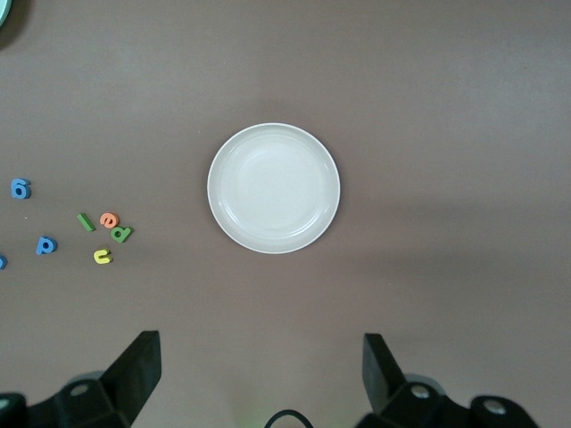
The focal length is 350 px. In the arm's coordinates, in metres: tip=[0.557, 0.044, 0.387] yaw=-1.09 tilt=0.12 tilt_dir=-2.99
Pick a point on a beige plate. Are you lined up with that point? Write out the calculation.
Beige plate: at (274, 188)
Spot straight below the gripper: (287, 198)
Error right in the picture ≈ -0.020 m
Error up in the picture ≈ 0.015 m
Picture right, in the arm's axes = (cos(yaw), sin(yaw)) = (cos(-1.09), sin(-1.09)) = (0.462, -0.887)
Picture up, in the arm's axes = (-sin(yaw), cos(yaw)) = (0.887, 0.462)
Move = error right × picture right + error up × picture up = -0.020 × (0.462, -0.887) + 0.015 × (0.887, 0.462) = (0.004, 0.025) m
Target = tip + move = (0.557, 0.044) + (0.004, 0.025) = (0.561, 0.069) m
Length of the move = √(0.004² + 0.025²) = 0.025 m
Lined up (within 0.02 m)? 0.025 ≥ 0.02, so no
